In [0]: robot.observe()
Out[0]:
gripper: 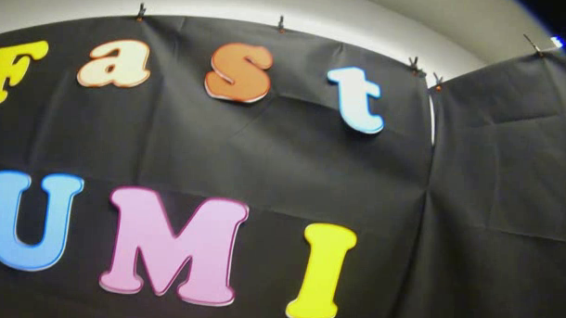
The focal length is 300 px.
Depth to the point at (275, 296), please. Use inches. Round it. 29
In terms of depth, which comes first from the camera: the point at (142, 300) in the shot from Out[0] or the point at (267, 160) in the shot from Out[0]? point at (142, 300) in the shot from Out[0]
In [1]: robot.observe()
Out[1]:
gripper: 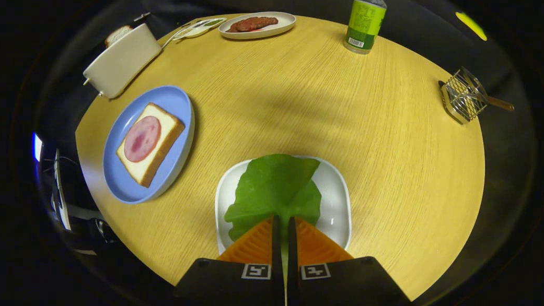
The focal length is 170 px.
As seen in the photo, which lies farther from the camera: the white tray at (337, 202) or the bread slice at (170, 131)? bread slice
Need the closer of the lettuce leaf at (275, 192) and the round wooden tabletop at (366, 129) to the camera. lettuce leaf
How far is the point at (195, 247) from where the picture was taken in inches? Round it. 7
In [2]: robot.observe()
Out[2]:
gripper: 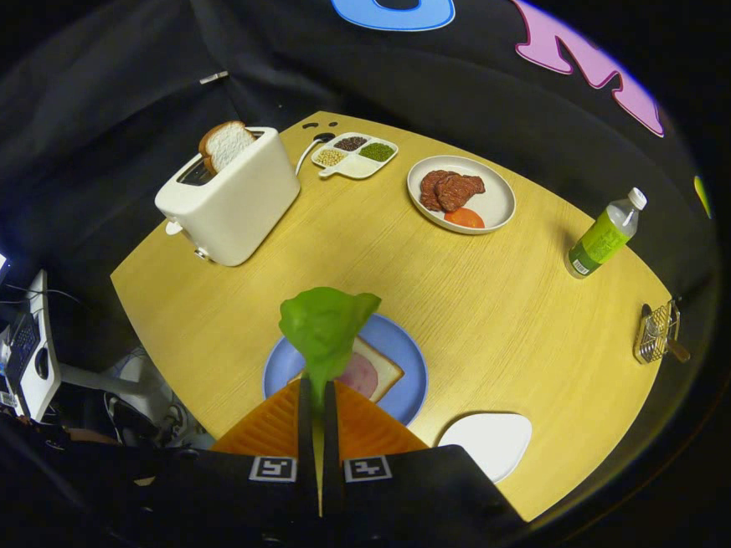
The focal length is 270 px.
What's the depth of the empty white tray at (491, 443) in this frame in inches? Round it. 10
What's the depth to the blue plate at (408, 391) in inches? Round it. 12
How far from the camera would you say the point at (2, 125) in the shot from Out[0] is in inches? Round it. 27
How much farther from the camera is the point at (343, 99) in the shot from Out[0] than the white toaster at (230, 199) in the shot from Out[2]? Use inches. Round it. 27
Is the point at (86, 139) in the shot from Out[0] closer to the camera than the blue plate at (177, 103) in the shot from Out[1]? No.
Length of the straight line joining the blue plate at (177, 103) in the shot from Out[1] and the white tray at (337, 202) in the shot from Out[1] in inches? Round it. 11
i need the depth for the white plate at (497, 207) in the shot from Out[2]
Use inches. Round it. 18
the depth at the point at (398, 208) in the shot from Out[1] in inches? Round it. 6
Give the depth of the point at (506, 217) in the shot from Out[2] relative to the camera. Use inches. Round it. 17
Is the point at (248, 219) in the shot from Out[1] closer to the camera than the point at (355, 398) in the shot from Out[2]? No.
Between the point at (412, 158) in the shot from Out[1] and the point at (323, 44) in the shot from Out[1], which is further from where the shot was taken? point at (323, 44) in the shot from Out[1]
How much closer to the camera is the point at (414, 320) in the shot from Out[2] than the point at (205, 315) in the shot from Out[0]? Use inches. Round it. 12
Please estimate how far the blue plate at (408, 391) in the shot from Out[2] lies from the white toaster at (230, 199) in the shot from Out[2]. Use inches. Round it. 14
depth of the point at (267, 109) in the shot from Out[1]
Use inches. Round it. 9
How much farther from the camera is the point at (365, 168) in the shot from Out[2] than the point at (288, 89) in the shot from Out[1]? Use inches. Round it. 10
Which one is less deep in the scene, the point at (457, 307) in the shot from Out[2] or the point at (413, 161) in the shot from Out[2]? point at (457, 307) in the shot from Out[2]
